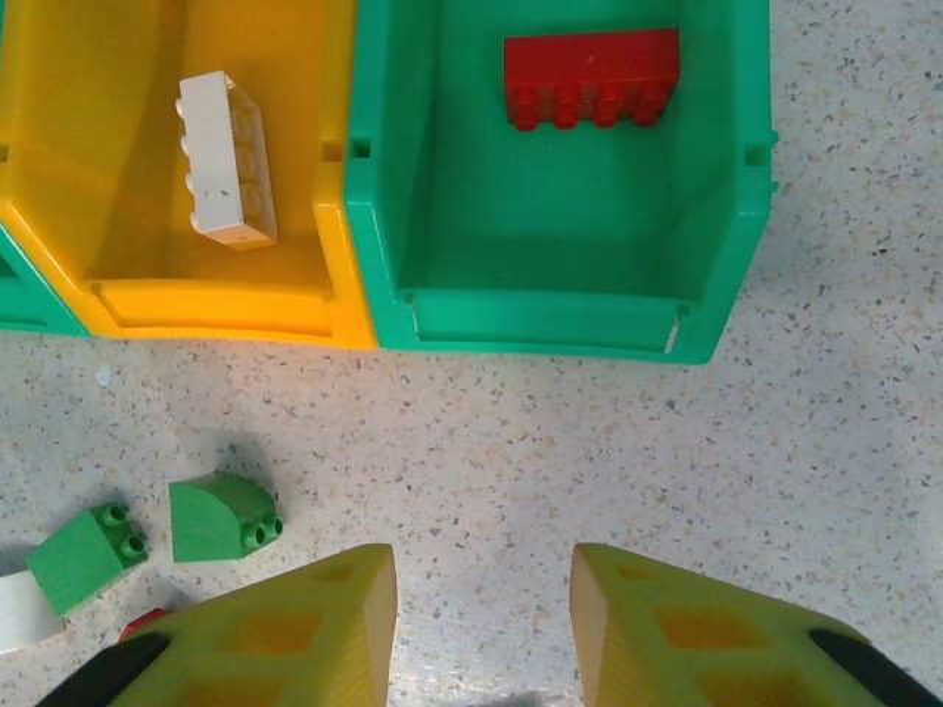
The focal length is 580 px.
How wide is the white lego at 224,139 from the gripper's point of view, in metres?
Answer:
0.031 m
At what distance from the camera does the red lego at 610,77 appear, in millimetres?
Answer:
208 mm
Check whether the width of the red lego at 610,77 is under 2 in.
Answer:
Yes
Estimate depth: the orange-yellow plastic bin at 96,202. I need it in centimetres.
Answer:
21.9 cm
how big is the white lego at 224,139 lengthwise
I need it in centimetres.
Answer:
6.9 cm
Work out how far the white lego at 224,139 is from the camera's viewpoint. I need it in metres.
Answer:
0.225 m
